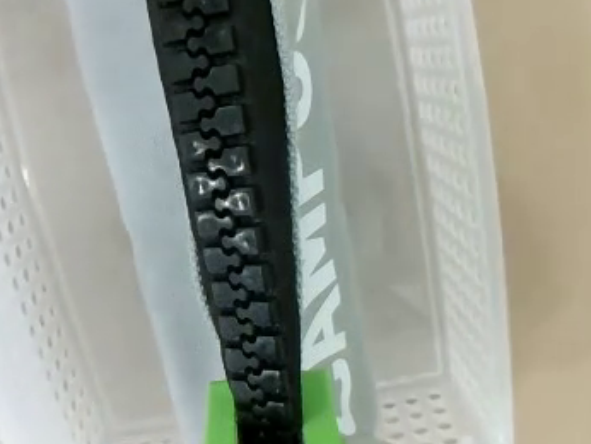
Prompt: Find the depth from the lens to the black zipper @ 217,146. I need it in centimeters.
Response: 12.5

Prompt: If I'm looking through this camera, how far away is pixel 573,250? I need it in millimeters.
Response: 309

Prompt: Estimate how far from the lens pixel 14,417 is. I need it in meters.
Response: 0.260

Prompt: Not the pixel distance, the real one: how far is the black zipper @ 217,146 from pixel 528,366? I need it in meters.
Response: 0.266

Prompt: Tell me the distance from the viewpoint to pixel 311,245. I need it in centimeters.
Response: 15.9

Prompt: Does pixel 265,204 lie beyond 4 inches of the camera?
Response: yes

